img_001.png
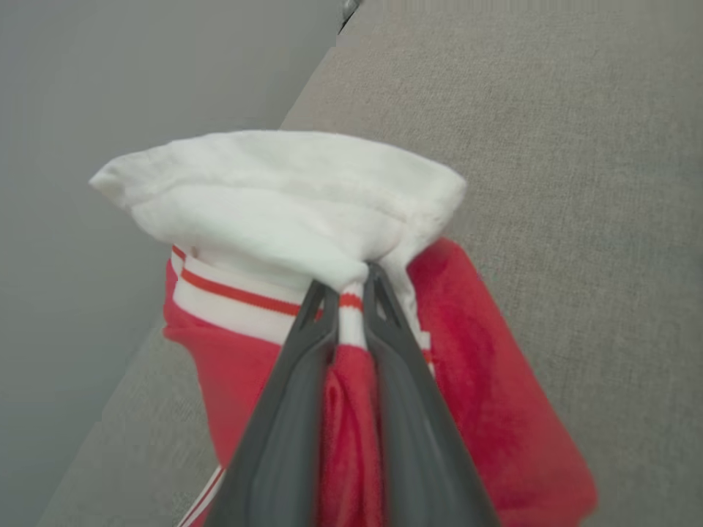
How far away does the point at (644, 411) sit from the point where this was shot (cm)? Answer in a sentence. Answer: The point at (644, 411) lies at roughly 16 cm from the camera.
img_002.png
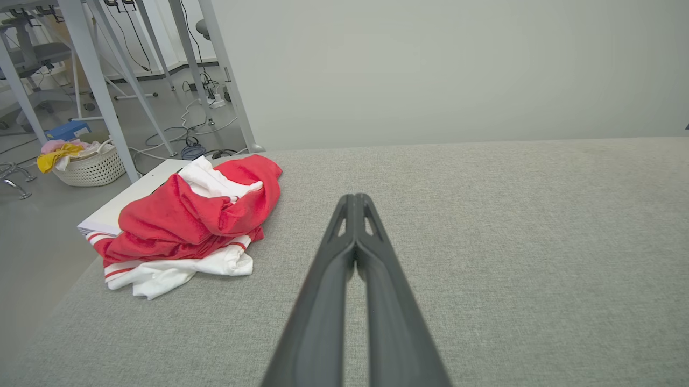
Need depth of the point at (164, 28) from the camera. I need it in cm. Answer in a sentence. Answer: The distance from the camera to the point at (164, 28) is 257 cm.
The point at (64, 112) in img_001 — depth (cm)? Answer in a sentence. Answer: The point at (64, 112) in img_001 is at a depth of 34 cm.
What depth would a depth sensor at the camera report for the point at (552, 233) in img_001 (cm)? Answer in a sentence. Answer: Looking through the camera, the point at (552, 233) in img_001 is about 21 cm away.
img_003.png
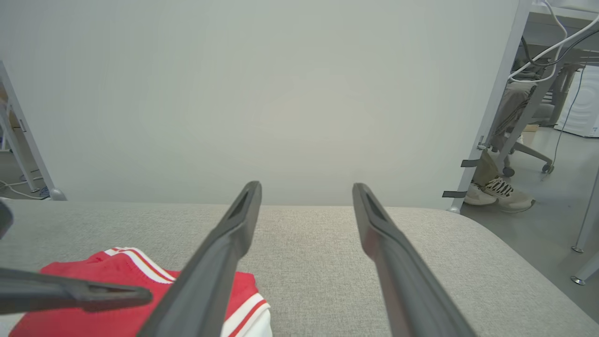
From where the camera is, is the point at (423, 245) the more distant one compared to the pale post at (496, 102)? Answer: No
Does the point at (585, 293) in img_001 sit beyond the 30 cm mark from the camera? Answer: No
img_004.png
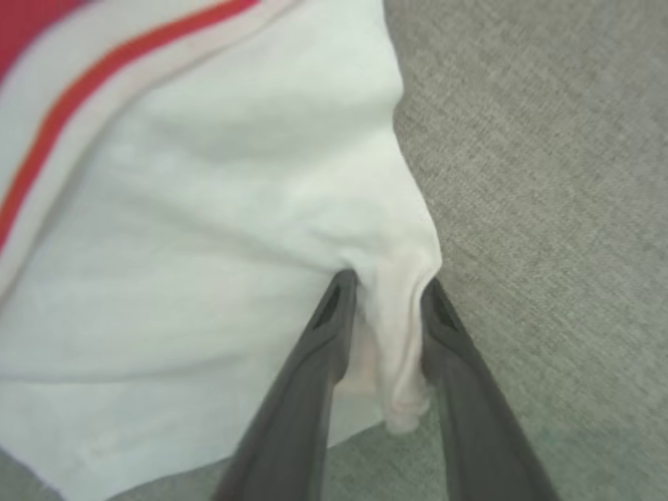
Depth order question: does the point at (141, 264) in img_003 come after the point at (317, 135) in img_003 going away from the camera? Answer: No
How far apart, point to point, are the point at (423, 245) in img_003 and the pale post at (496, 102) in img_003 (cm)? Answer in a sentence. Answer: A straight line from the point at (423, 245) in img_003 to the pale post at (496, 102) in img_003 would be 44 cm long.
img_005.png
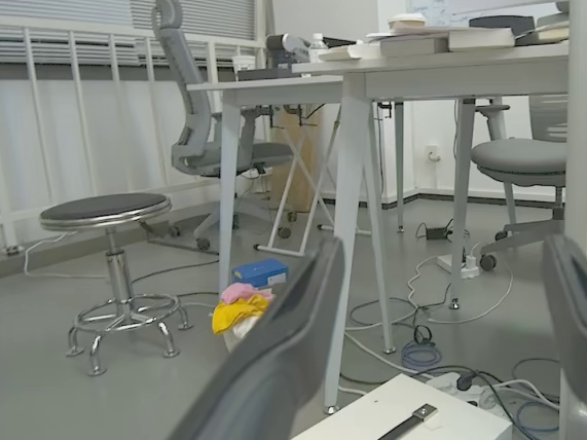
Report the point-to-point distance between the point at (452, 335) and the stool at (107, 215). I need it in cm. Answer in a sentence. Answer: In the real scene, the point at (452, 335) and the stool at (107, 215) are separated by 104 cm, point to point.
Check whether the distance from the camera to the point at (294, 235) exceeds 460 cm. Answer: No
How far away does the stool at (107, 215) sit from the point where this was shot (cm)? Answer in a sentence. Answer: In this image, the depth of the stool at (107, 215) is roughly 149 cm.
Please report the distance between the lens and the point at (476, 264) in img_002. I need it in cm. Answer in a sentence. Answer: The point at (476, 264) in img_002 is at a depth of 25 cm.
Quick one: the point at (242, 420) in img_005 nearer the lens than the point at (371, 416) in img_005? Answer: Yes
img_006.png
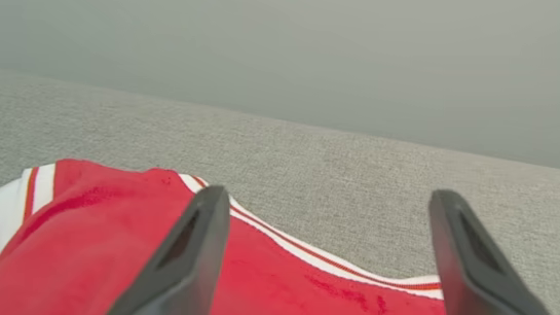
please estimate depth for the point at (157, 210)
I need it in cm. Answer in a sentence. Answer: Looking through the camera, the point at (157, 210) is about 25 cm away.
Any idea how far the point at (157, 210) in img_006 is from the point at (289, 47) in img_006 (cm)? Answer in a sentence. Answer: A string stretched from the point at (157, 210) in img_006 to the point at (289, 47) in img_006 would measure 38 cm.
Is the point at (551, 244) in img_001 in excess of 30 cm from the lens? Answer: No
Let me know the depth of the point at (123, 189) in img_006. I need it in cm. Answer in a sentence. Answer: In camera coordinates, the point at (123, 189) in img_006 has a depth of 26 cm.
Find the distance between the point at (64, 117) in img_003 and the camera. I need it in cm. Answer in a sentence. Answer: The z-distance from the camera to the point at (64, 117) in img_003 is 58 cm.
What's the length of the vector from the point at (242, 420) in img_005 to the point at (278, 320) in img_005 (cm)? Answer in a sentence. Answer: The vector from the point at (242, 420) in img_005 to the point at (278, 320) in img_005 has a length of 2 cm.
